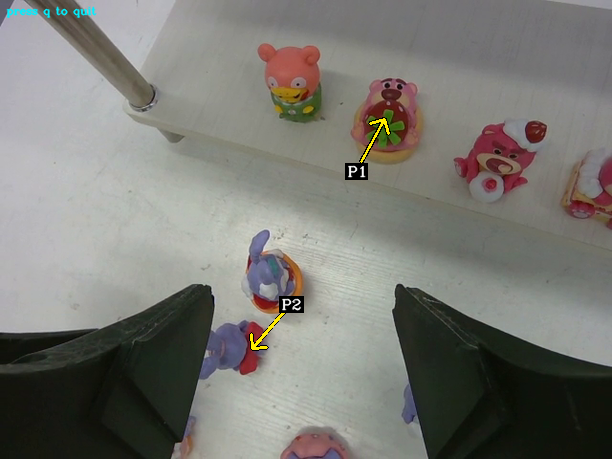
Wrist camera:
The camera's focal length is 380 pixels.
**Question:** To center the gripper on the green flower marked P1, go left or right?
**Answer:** Right.

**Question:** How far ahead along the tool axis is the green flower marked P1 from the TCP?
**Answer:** 13 cm.

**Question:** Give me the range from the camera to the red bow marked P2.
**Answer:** 32 cm.

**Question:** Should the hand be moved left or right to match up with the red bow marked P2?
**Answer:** Left.

